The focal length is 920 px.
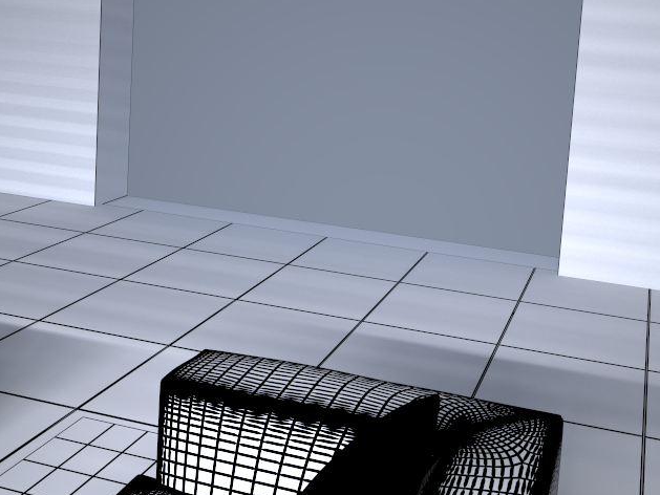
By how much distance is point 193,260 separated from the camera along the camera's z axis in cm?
488

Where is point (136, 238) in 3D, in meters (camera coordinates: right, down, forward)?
(-1.06, -0.06, 5.21)

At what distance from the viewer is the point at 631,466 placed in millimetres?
3039

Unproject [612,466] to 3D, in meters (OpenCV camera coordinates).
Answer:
(0.90, 0.68, 3.03)

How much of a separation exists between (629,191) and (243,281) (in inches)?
79.1

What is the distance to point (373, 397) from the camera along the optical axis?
2116 millimetres

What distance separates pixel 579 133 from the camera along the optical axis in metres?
4.73

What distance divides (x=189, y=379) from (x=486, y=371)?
1783 millimetres

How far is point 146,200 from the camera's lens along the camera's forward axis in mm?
6067

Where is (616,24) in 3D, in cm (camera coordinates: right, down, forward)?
(146, -112, 452)

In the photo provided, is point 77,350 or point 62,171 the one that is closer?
point 77,350

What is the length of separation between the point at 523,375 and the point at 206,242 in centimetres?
216

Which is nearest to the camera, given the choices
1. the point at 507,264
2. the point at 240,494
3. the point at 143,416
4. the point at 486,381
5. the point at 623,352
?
the point at 240,494

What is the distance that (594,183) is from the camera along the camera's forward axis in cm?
477

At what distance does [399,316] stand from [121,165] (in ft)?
8.46

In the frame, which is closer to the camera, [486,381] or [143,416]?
[143,416]

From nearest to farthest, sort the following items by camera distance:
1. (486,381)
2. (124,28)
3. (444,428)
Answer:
(444,428) < (486,381) < (124,28)

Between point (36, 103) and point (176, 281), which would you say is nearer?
point (176, 281)

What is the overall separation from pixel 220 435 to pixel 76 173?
13.2 feet

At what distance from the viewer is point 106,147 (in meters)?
5.84

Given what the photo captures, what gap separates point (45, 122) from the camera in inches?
229

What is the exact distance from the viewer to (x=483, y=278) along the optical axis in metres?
4.83

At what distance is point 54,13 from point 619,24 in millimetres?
3367
